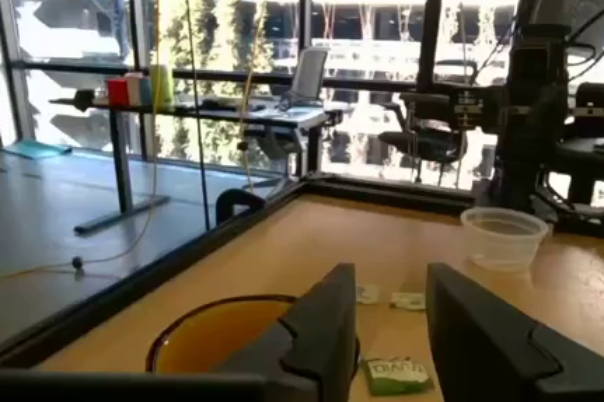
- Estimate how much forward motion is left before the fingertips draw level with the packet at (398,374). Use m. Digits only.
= 0.199
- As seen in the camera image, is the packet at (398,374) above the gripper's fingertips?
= no
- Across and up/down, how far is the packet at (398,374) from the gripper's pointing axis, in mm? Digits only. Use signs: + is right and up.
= (+40, -200)
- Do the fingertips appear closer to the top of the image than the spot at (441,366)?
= yes
